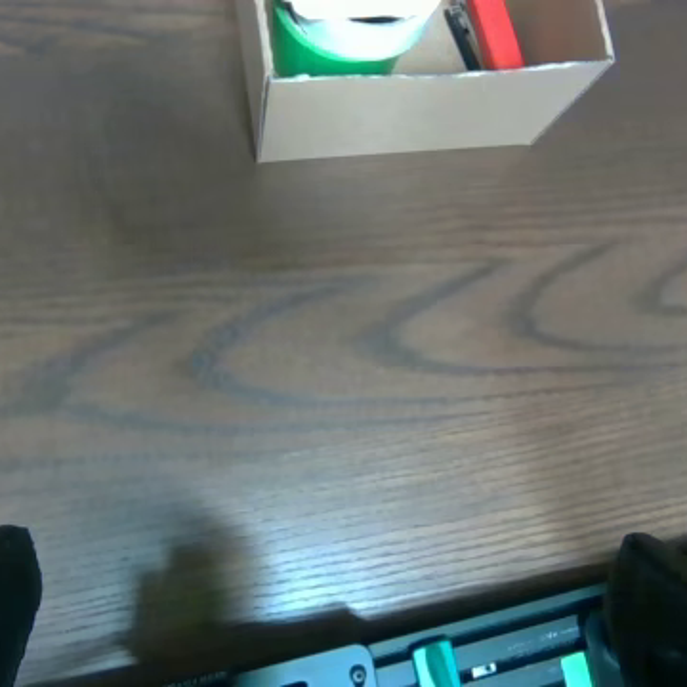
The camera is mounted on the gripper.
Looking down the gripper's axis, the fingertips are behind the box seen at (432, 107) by 0.30 m.
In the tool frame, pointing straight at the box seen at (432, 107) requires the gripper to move up.
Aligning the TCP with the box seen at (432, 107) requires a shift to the right.
